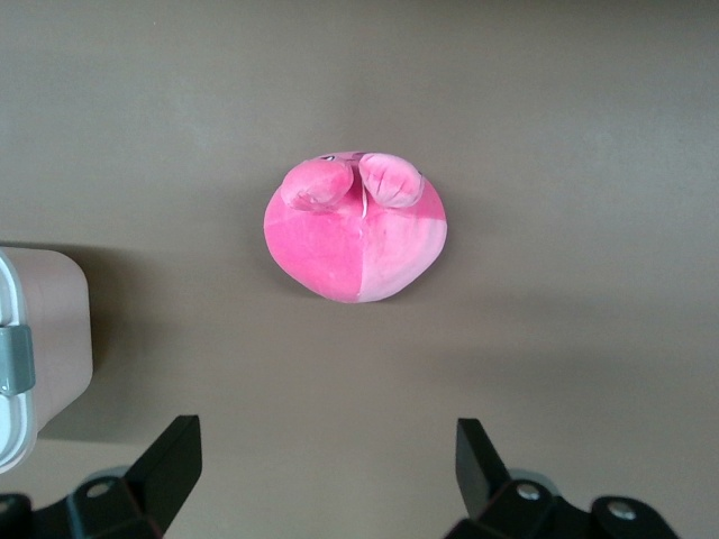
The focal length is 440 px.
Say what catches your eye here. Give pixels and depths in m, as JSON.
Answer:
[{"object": "toy", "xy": [354, 241], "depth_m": 0.375}, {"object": "box", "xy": [51, 337], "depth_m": 0.456}]

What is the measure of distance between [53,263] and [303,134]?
1.046ft

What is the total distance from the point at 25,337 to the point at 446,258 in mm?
442

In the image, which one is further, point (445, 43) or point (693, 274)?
point (693, 274)

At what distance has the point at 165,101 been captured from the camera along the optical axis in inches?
19.74

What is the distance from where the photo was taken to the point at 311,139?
1.651 feet

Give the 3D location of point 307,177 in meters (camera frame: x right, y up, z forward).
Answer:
(-0.041, 0.069, 0.322)

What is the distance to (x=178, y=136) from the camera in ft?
1.666

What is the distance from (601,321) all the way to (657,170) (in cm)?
18.7

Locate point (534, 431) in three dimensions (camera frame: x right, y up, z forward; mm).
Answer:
(221, -207, 556)

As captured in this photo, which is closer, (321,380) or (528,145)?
(528,145)

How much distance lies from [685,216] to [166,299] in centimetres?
63.3

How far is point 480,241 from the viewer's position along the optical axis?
0.517m

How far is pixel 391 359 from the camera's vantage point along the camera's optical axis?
0.547 m

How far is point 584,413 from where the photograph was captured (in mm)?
550

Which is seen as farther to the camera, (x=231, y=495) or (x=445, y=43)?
(x=231, y=495)

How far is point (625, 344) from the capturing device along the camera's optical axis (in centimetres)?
53.2

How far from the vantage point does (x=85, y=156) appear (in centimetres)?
51.6
